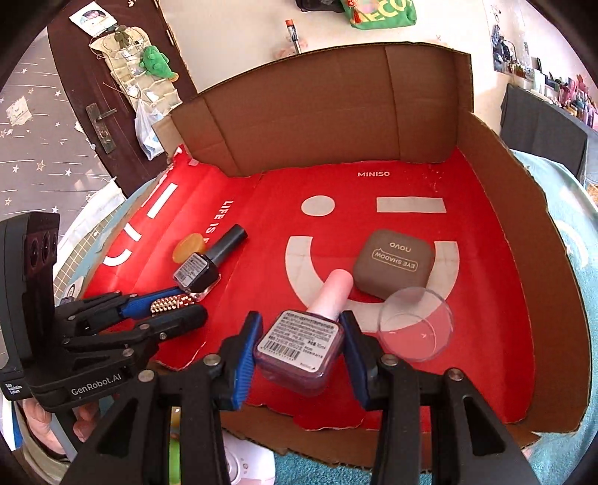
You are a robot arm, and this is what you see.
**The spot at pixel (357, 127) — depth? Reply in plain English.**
The distance from the camera to the spot at pixel (357, 127) is 21 cm.

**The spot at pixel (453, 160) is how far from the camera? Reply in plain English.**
The range from the camera to the spot at pixel (453, 160) is 19 cm.

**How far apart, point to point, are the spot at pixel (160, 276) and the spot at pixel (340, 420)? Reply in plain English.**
From the spot at pixel (160, 276) to the spot at pixel (340, 420) it is 21 cm.

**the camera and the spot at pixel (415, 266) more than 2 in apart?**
yes

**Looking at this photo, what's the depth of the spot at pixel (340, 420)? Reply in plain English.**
The depth of the spot at pixel (340, 420) is 9 cm.

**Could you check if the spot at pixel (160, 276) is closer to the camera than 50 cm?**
yes

